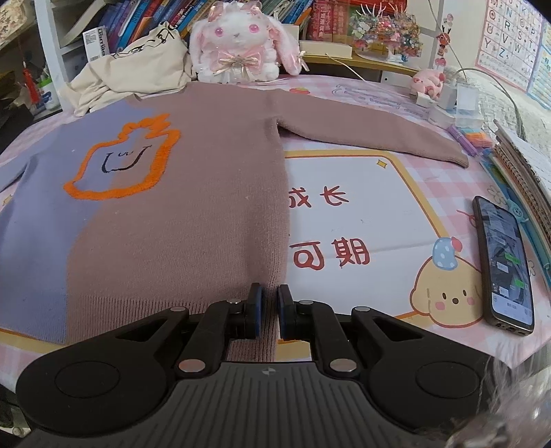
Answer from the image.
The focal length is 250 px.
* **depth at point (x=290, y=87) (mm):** 419
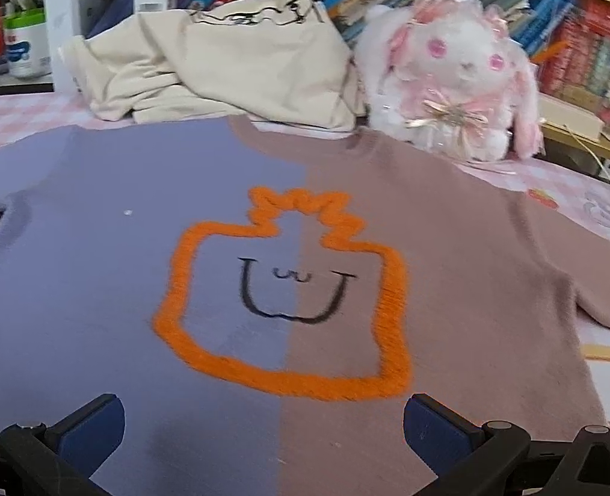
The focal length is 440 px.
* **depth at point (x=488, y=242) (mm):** 318
